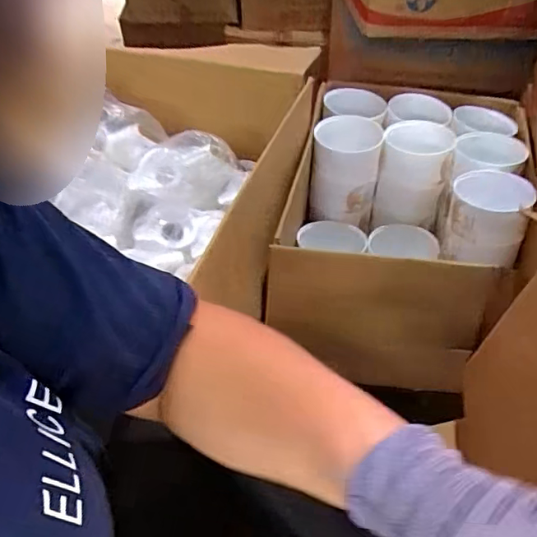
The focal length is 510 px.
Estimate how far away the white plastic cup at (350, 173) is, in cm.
108.3
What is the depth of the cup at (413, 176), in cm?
108.3
